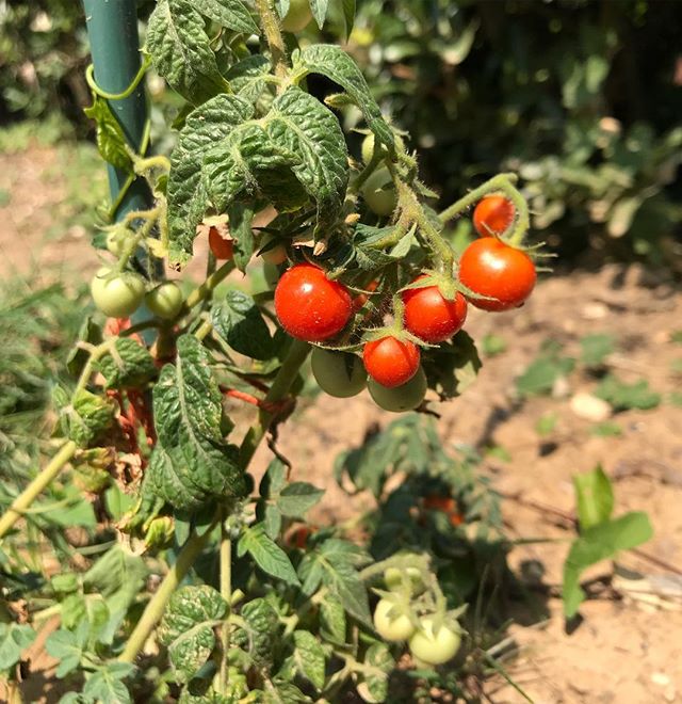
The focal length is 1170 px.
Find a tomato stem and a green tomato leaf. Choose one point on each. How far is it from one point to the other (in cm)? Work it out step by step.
Tomato stem: pixel (227, 600), depth ≈ 42.6 cm
Green tomato leaf: pixel (190, 435), depth ≈ 41.1 cm
Offset across the image ≈ 6.2 cm
Depth offset = 42.6 - 41.1 = 1.5 cm
Distance = √(offset across the image² + depth offset²) = √(6.2² + 1.5²) = 6.4 cm
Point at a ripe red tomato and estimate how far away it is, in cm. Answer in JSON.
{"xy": [311, 304], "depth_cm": 36.9}
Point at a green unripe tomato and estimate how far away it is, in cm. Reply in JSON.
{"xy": [400, 394], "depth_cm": 40.2}
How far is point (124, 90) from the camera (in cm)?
43.6
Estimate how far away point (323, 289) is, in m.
0.369
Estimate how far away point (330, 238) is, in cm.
37.8
